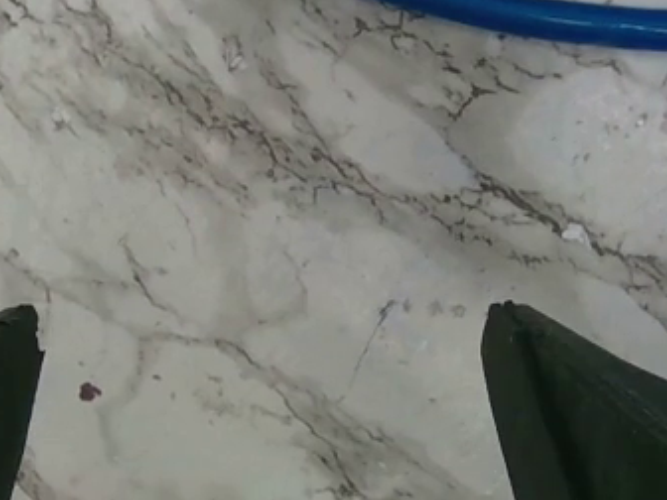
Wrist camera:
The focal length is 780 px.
1. What's the camera depth reading for pixel (128, 429)? A rough figure will do. Write numbers in words.
three hundred millimetres
2. How far does the camera sit from pixel (64, 96)? A rough figure will do. Write numbers in words.
two hundred sixty-nine millimetres
3. Given pixel (515, 131) and pixel (108, 250), return the one closer to the camera.
pixel (515, 131)
4. How far from the camera would you say pixel (288, 118) is? A rough figure will do. Write numbers in words.
two hundred fifty-six millimetres
5. In this picture, how far from the camera is pixel (503, 487)? A rough figure will do. Write numbers in words.
two hundred seventy-six millimetres
6. What distance separates pixel (529, 266) from the camera? A rough figure will do. Write numbers in words.
two hundred fifty-four millimetres
7. Based on this photo, what's the distance between pixel (64, 96) and pixel (503, 487)? A rough figure will do. Write numbers in words.
two hundred six millimetres
